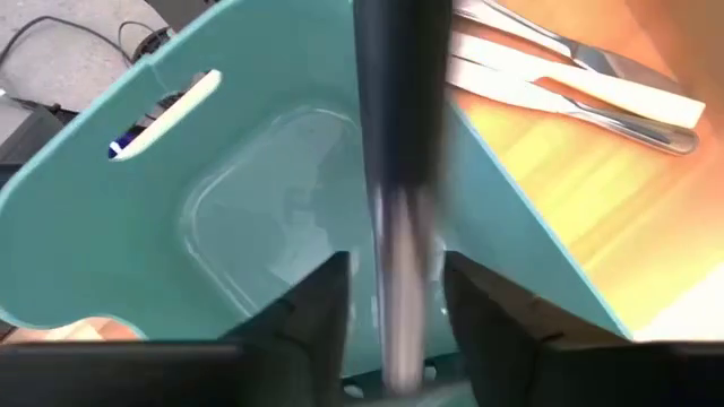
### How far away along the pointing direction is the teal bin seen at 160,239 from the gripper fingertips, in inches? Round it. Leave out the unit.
4

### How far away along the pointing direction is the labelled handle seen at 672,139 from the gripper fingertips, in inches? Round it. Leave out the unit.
7

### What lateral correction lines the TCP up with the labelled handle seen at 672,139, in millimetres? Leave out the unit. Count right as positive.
211

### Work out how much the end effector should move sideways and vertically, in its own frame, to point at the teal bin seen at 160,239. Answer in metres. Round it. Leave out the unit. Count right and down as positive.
(-0.14, 0.04)

